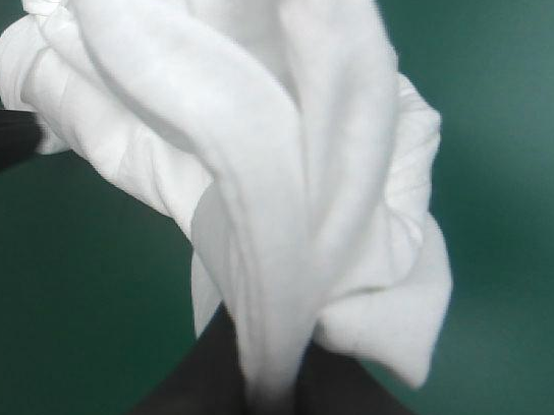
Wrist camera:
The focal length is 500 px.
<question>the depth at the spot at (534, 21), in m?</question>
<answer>0.229 m, roughly.</answer>
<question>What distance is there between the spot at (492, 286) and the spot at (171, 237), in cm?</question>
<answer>Close to 18.5 cm.</answer>
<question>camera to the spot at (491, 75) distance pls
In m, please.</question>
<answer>0.237 m or so.</answer>
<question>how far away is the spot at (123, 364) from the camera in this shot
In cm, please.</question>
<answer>It's roughly 34.0 cm from the lens.</answer>
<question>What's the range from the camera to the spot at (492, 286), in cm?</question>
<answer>I'd say 23.8 cm.</answer>
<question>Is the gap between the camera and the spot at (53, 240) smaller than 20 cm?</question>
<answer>no</answer>
